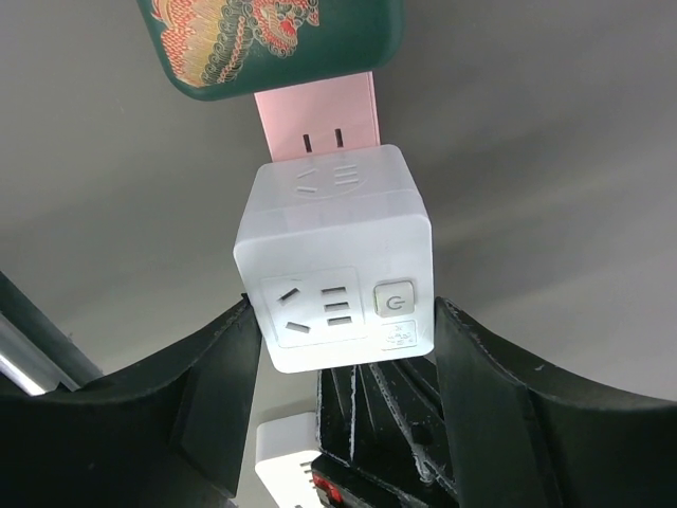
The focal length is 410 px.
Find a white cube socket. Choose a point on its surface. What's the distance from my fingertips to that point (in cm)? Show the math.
Where the fingertips would meet: at (346, 308), depth: about 14.9 cm
White cube socket: at (332, 251), depth: about 12.3 cm
Ahead = object depth - fingertip depth = 12.3 - 14.9 = -2.6 cm
Right of the fingertips: about -0.4 cm
Down from the fingertips: about -2.0 cm
Total distance = sqrt(ahead^2 + right^2 + down^2) = sqrt((-2.6)^2 + (-0.4)^2 + (-2.0)^2) = 3.3 cm
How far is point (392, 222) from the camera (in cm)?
12.0
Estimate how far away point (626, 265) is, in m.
0.26
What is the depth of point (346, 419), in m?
0.20
